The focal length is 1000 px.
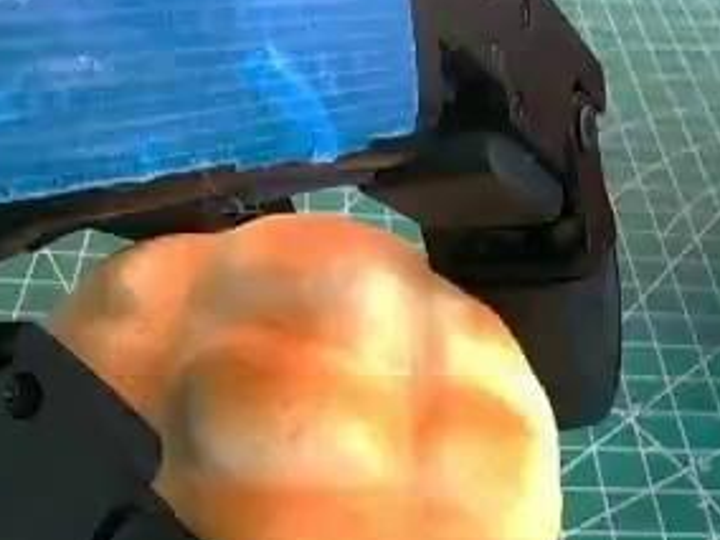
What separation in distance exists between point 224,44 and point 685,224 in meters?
0.198

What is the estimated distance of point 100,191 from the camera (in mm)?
67

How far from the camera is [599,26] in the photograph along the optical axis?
1.061 feet

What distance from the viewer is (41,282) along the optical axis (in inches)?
8.35

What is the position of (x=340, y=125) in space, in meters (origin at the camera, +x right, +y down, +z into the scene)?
(-0.001, -0.011, 0.080)

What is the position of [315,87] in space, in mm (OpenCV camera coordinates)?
(-3, -14, 78)

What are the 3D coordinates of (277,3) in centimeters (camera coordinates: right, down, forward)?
(-0.6, -2.0, 7.5)

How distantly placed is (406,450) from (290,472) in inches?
0.59

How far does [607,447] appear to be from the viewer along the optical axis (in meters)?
0.191

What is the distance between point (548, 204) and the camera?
12.3 cm

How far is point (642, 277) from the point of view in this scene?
0.230 meters

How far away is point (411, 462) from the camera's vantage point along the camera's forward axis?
118 mm

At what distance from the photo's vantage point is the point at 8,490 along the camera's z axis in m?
0.078

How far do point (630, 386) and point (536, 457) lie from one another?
3.38 inches

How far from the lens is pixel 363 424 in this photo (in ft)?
0.385
